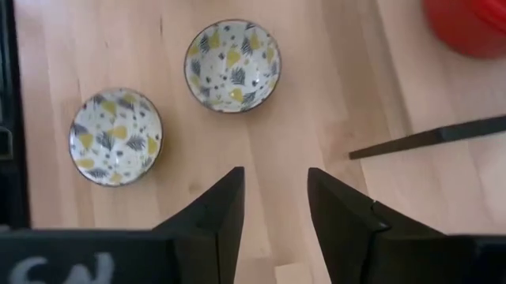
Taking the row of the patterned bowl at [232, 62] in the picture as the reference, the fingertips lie below it.
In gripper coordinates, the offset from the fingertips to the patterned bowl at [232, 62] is 4 cm to the left, 3 cm up and 29 cm forward.
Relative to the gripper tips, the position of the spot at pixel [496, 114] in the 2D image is higher.
